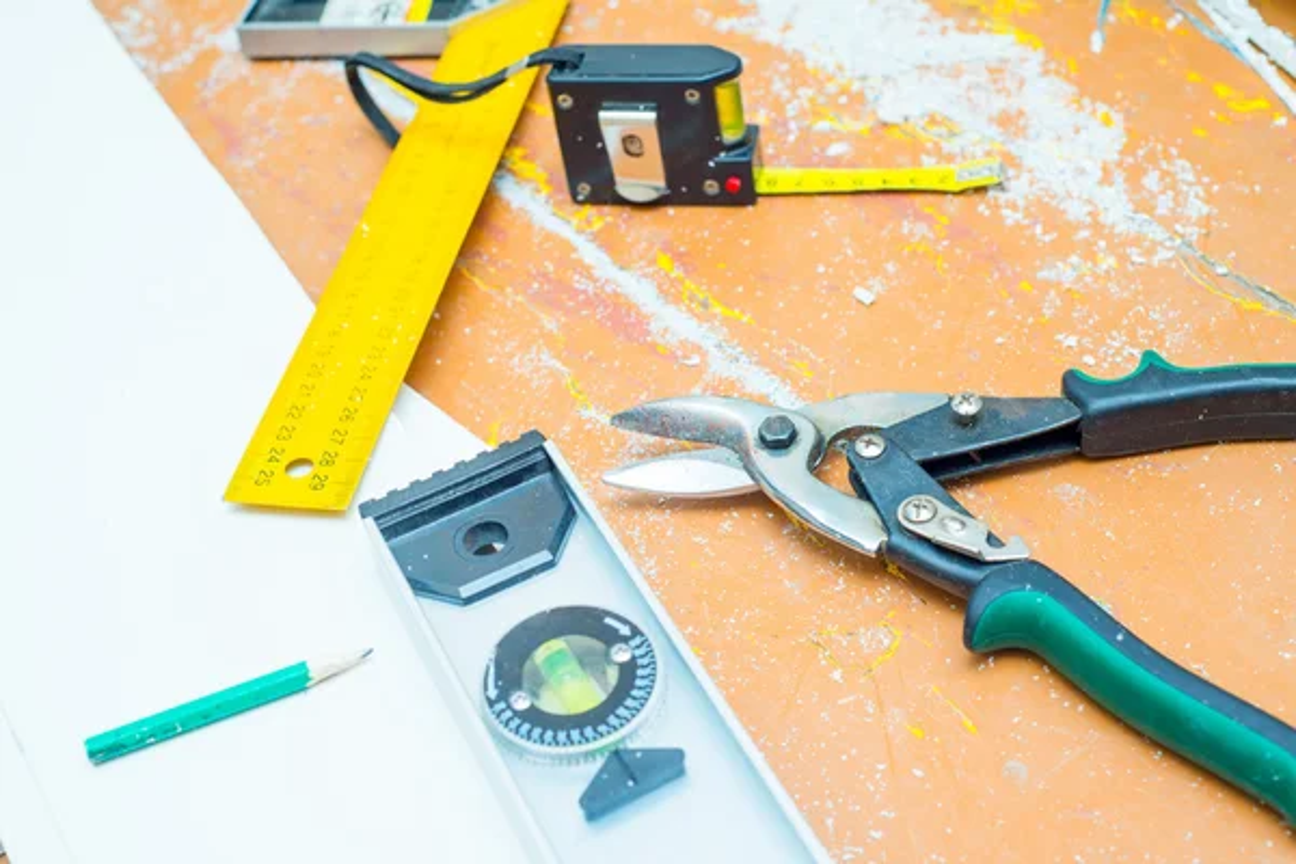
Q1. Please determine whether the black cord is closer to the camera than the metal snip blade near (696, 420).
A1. no

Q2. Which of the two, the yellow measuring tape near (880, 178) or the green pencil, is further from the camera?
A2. the yellow measuring tape

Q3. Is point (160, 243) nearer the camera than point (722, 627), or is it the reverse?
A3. point (722, 627)

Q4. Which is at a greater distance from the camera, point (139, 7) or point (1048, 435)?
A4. point (139, 7)

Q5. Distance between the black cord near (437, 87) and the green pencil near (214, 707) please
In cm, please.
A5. approximately 26.7 centimeters

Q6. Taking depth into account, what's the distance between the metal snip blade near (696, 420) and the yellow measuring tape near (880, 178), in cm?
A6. approximately 14.5 centimeters

